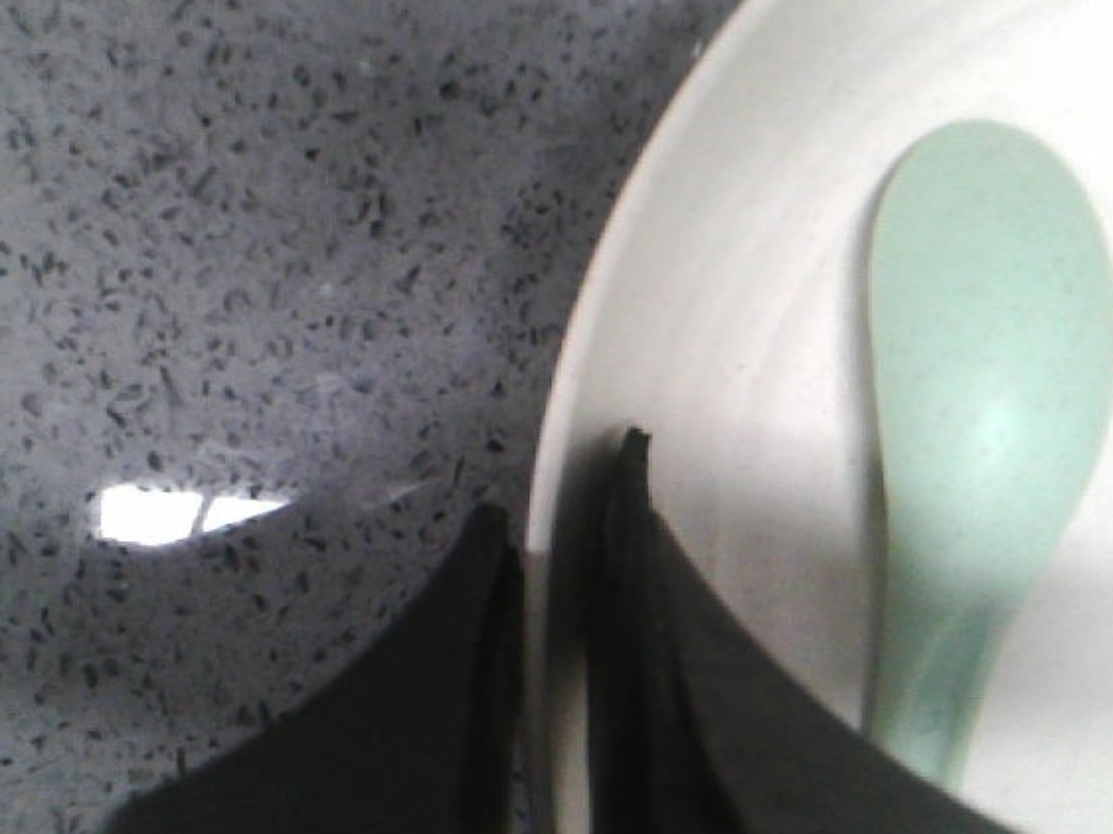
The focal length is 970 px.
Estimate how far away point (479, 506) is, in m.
0.12
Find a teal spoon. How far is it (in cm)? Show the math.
Position in the image: (993, 311)
Endpoints: (990, 665), (993, 123)
Apparent size = sqrt((993 - 990)^2 + (665 - 123)^2) = 542 px
Actual size ≈ 8.3 cm
Distance from the camera = focal length * actual size / apparent size = 970 * 8.3 / 542 = 14.9 cm
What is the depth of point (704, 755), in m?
0.07
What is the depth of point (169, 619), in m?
0.13
